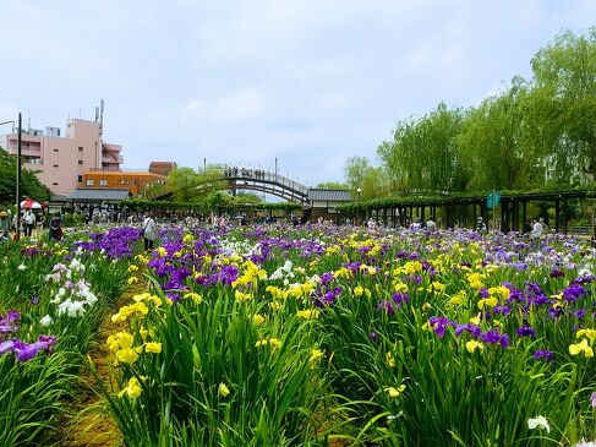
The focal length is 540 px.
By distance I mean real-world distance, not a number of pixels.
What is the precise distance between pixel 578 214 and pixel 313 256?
174 ft

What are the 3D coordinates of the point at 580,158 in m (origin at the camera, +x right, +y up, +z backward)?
(12.47, 2.86, -23.36)

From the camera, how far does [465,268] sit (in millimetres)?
5464

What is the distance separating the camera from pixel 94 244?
9802 millimetres

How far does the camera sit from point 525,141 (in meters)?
25.1

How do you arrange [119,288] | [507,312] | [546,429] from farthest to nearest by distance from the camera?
[119,288] → [507,312] → [546,429]

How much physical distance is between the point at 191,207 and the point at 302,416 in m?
69.6

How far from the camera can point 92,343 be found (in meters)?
5.04

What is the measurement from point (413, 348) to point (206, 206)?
6216 centimetres

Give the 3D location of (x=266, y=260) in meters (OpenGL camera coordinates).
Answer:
(-0.43, -0.49, -7.21)

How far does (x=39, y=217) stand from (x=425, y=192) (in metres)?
28.3

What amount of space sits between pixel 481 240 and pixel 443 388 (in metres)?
8.87

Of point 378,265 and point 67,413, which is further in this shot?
point 378,265

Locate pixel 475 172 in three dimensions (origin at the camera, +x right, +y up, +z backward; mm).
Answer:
(10642, 3080, -31909)

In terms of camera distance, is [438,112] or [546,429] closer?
[546,429]

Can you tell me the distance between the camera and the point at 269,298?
5.28 m

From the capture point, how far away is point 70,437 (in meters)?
3.46

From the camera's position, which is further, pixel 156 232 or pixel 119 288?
pixel 156 232

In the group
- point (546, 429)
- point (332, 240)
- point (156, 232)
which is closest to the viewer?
point (546, 429)

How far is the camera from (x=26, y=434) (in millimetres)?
3120

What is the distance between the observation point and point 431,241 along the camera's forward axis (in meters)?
11.8

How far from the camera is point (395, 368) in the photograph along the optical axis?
3.20 metres

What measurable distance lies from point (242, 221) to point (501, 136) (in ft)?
51.6
